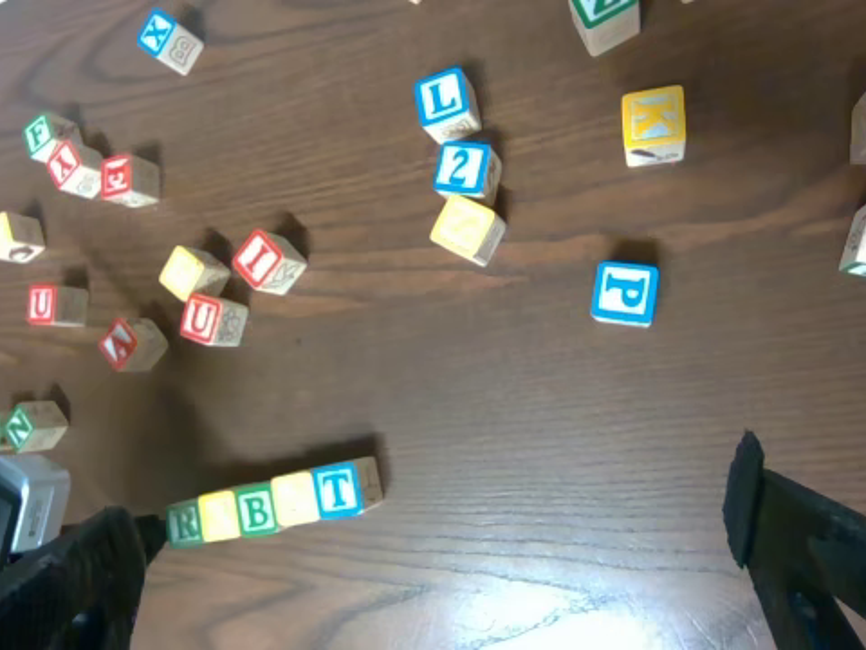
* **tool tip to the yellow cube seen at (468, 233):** 257 mm
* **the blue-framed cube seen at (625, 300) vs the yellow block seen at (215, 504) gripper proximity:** the blue-framed cube
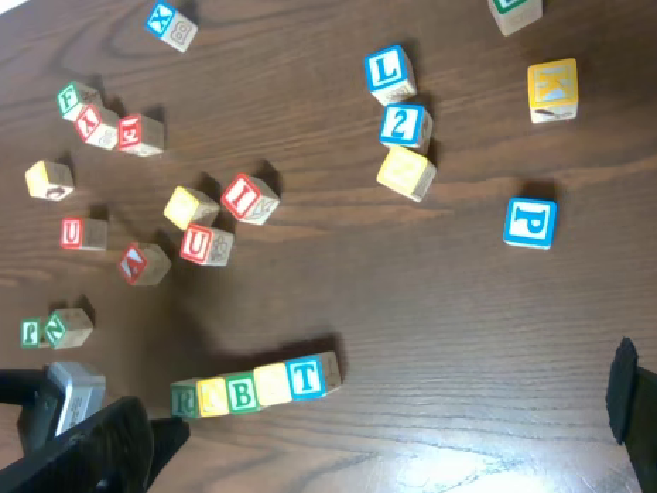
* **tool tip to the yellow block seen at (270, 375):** 284 mm
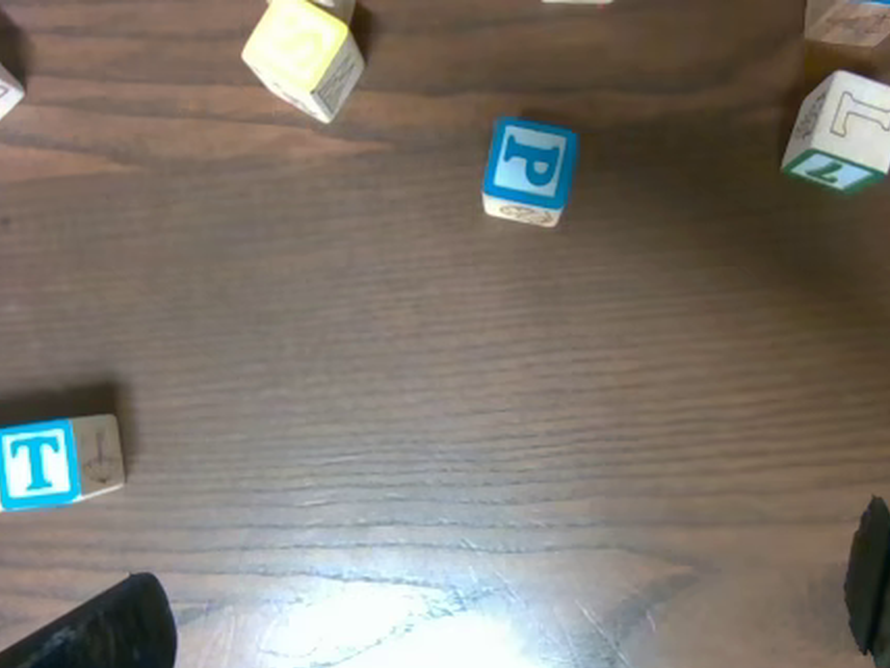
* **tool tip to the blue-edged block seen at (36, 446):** 226 mm
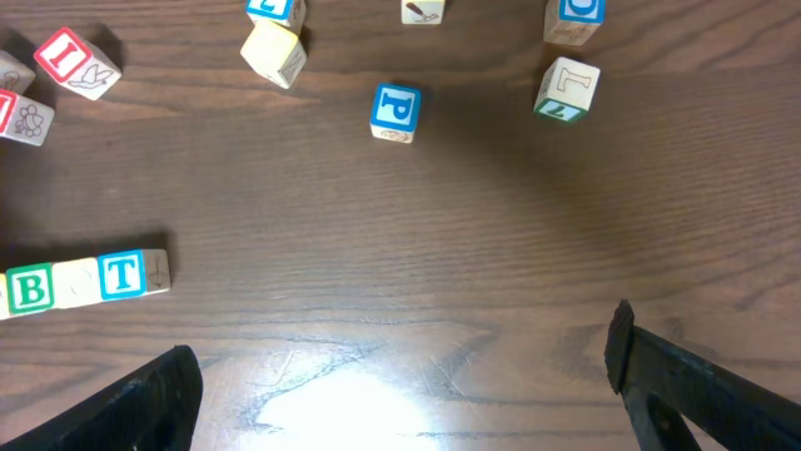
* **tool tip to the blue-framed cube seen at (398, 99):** 213 mm
